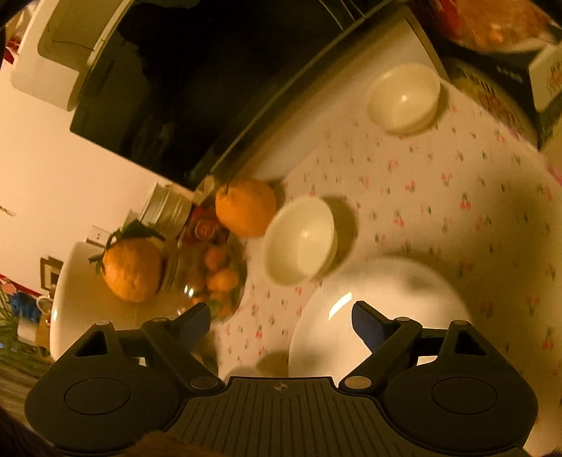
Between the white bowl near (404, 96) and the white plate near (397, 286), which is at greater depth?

The white bowl is farther.

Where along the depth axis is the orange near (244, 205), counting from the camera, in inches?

I'd say 15.0 inches.

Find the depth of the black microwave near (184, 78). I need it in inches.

I'd say 10.3 inches.

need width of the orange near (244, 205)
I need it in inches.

3.7 inches

